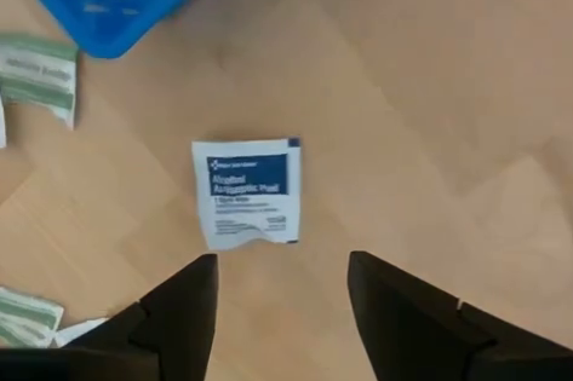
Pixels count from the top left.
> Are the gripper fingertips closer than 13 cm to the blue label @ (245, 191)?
Yes.
